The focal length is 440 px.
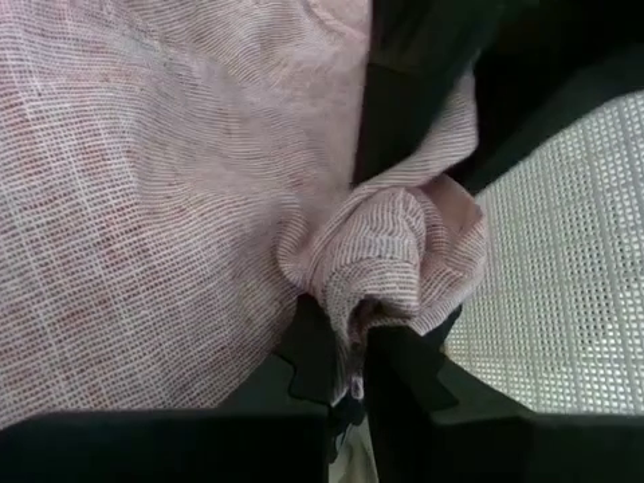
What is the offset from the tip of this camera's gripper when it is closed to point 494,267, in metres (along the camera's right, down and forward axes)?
(0.110, -0.002, 0.190)

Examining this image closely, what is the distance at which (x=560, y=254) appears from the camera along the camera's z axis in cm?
26.1

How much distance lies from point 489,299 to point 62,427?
0.297 m

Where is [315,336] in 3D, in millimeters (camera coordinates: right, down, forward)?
(-1, 18, 83)

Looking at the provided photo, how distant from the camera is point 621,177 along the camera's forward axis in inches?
9.37

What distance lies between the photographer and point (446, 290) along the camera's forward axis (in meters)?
0.107

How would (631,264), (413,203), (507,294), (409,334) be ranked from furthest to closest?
(507,294) > (631,264) > (413,203) > (409,334)

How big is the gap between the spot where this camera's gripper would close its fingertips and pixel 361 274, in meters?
0.022

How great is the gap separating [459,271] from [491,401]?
50 millimetres

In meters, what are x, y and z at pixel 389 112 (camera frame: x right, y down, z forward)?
(0.016, -0.031, 0.105)

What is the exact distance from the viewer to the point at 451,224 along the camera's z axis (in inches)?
4.48

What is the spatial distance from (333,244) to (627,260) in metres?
0.201

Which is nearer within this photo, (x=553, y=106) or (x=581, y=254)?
(x=553, y=106)

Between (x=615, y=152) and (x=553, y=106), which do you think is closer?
(x=553, y=106)

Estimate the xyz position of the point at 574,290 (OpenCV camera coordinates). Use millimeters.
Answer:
(143, 28, 250)

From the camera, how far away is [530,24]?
0.123m

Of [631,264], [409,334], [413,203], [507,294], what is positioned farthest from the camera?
[507,294]

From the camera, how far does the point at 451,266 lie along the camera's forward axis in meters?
0.109

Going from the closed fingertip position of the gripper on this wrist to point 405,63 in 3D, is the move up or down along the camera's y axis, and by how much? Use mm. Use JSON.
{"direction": "up", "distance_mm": 60}

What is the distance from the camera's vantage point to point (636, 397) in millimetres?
215

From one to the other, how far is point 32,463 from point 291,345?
47mm

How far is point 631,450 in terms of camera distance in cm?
3.7

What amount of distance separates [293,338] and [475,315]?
0.830 ft

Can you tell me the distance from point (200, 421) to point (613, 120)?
0.285 meters

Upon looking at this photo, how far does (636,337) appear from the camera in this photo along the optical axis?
0.722ft

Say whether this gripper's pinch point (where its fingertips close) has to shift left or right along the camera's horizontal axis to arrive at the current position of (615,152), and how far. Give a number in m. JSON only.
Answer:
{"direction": "right", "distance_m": 0.154}

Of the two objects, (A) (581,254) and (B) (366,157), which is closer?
(B) (366,157)
